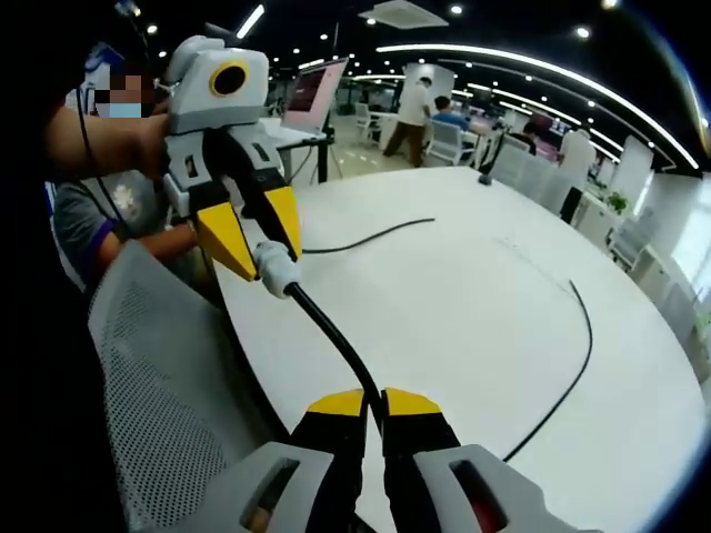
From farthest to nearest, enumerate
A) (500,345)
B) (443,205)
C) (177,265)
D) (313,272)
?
1. (443,205)
2. (177,265)
3. (313,272)
4. (500,345)

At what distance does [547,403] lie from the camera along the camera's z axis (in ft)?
0.71

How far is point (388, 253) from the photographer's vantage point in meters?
0.43

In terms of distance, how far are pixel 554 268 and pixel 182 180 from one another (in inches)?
27.62

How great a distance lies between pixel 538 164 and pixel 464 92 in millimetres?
5446

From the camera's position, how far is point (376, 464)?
0.580ft

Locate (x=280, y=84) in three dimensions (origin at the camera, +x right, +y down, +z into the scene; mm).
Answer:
(-1964, -4367, 3810)

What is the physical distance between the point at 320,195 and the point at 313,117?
241mm

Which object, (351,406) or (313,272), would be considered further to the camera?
(313,272)

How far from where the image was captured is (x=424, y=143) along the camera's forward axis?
310.9 centimetres

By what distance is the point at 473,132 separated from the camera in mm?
2864

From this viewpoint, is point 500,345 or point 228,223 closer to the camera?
point 228,223

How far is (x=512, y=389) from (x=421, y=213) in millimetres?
451

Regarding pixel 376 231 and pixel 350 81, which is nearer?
pixel 376 231

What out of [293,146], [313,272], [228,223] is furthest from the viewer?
[293,146]

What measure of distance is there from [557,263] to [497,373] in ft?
1.45

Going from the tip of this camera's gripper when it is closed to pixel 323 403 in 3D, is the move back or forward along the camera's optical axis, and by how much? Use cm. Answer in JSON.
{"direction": "back", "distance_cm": 4.0}

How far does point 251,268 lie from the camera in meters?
0.11

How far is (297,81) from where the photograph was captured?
60.5 centimetres

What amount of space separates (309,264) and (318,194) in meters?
0.29

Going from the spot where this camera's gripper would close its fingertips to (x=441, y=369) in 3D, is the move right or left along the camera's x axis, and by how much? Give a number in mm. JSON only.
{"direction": "right", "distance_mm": 90}

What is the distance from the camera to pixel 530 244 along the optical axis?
0.53 metres

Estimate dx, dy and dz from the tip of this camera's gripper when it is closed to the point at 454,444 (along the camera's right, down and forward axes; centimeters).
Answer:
(2.4, -0.7, -6.9)

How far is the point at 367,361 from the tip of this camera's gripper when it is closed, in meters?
0.15

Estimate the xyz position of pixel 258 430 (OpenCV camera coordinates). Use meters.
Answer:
(-0.117, 0.170, 0.195)

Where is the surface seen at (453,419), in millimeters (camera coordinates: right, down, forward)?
(99, 163, 216)

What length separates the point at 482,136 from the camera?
9.249 feet
